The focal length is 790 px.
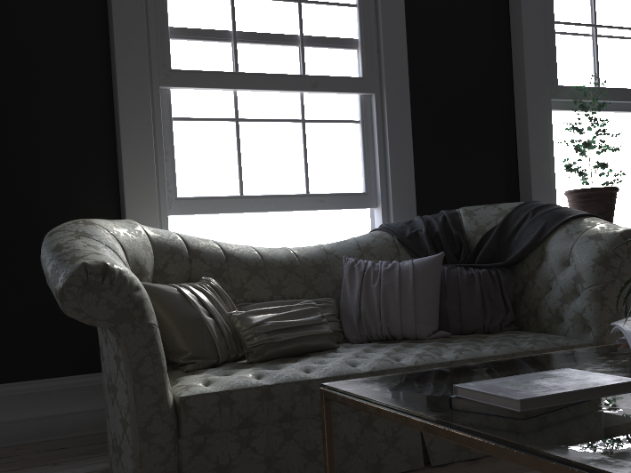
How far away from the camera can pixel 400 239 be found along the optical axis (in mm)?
4397

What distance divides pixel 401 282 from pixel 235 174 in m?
1.31

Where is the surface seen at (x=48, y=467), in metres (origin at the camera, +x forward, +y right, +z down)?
(3.63, -1.24, 1.07)

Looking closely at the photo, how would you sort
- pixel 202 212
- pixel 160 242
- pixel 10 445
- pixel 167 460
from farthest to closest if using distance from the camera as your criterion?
pixel 202 212 → pixel 10 445 → pixel 160 242 → pixel 167 460

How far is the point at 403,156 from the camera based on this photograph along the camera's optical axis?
5.05 meters

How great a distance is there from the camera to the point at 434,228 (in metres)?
4.46

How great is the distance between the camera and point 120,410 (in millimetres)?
2917

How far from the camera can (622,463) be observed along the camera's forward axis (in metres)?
1.18

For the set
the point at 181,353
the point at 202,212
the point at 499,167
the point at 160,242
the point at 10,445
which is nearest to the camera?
the point at 181,353

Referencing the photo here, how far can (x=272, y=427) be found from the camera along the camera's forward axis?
119 inches

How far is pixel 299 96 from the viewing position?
4.89 metres

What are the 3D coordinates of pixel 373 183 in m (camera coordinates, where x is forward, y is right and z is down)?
(5.04, 0.37, -0.34)

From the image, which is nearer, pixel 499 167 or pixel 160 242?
pixel 160 242

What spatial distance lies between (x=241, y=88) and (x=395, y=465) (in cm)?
246

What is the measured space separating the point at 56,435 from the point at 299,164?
2.09 m

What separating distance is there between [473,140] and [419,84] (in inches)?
21.3

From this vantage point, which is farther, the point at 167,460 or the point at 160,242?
the point at 160,242

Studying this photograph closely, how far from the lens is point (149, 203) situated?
4379mm

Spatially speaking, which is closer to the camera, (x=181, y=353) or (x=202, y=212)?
(x=181, y=353)

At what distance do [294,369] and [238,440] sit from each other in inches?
15.6

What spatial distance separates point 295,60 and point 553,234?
6.15 feet

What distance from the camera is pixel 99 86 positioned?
444cm

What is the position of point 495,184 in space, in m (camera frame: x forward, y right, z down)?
(5.49, 1.25, -0.36)
